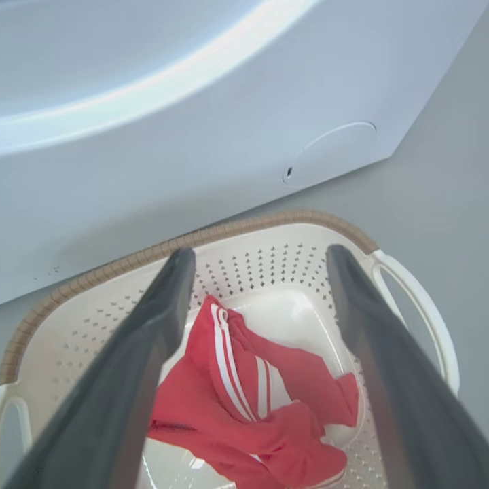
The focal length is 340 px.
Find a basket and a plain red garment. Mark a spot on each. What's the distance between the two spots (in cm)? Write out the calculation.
Basket: at (261, 263), depth ≈ 33.6 cm
Plain red garment: at (249, 399), depth ≈ 29.6 cm
Difference across the image ≈ 11.7 cm
Depth difference = 33.6 - 29.6 = 4.0 cm
Straight-line distance = √(difference across the image² + depth difference²) = √(11.7² + 4.0²) = 12.4 cm
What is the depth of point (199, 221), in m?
0.393
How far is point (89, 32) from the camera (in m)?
0.180
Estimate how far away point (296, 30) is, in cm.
20.4
